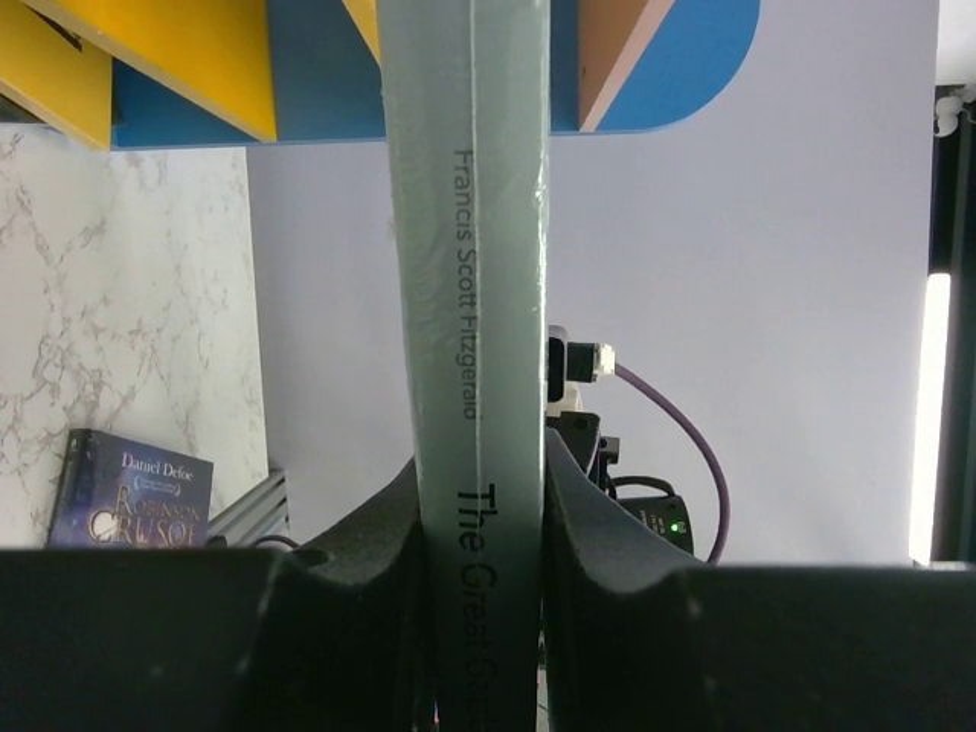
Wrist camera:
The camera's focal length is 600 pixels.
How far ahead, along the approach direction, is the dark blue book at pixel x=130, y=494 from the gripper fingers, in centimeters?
14.4 centimeters

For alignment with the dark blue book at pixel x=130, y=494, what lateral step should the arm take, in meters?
Left by 0.292 meters

